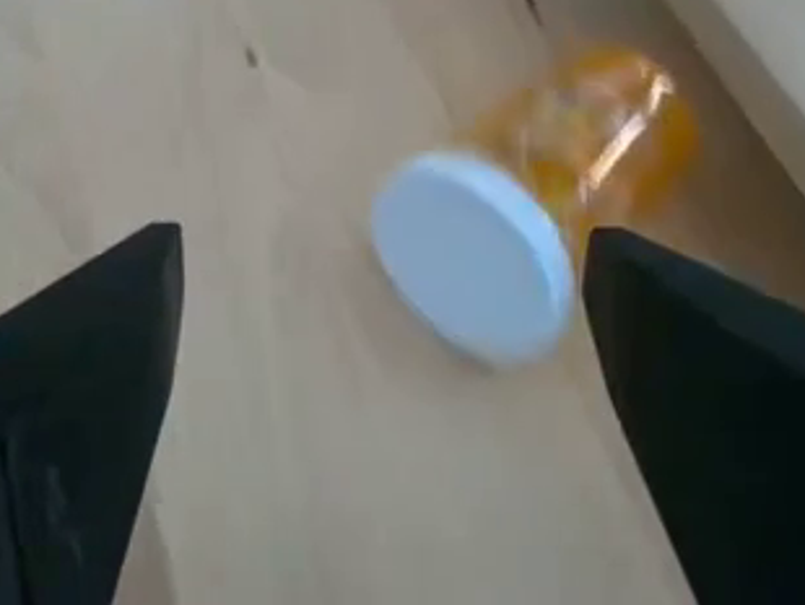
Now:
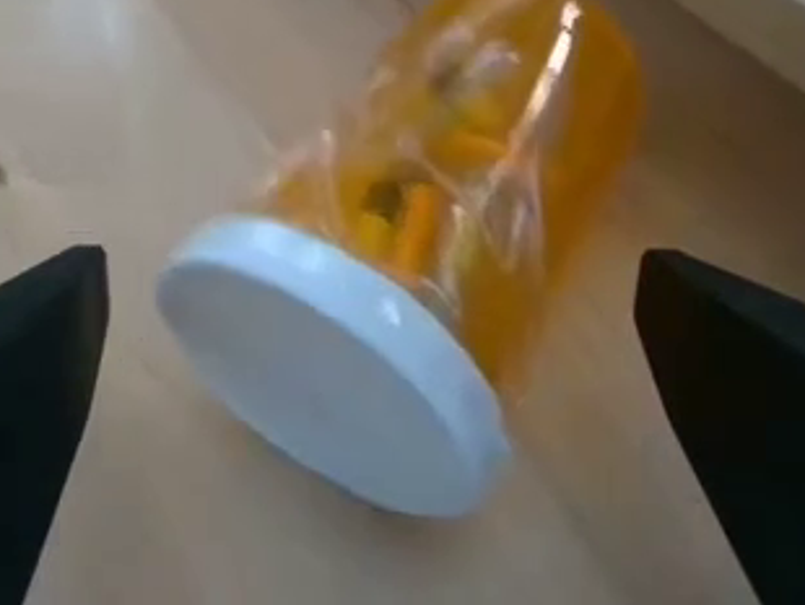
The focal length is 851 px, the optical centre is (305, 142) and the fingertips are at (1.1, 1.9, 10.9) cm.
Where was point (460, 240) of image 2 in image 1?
[581, 210]
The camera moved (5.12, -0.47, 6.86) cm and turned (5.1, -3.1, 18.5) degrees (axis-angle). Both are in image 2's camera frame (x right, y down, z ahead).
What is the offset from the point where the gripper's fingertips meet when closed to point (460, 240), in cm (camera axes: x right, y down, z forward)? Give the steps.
Match in image 1: (581, 210)
Lens distortion: small
With the camera's turn undone = (581, 210) rotated by (-5.1, 3.1, -18.5) degrees = (654, 186)
Disparity in x = 654 − 460 = 194 px
Pixels from centre = 654 − 305 = 349 px
Depth = (focal length × move right − pixels from centre × move ahead) / disparity = (851 × 5.12 − 349 × 6.86) / 194 = (4357.12 − 2394.14) / 194 = 1962.98 / 194 = 10.1 cm
Right of the camera = (x − centre x) × depth / focal length = (460 − 305) × 10.1 / 851 = 1.8 cm
Down from the camera = (y − centre y) × depth / focal length = (240 − 142) × 10.1 / 851 = 1.2 cm
Offset = (right, down, depth) − fingertips = (1.8, 1.2, 10.1) − (1.1, 1.9, 10.9) = (0.7, -0.7, -0.8) cm
Would closing now pinch that exact spot? yes
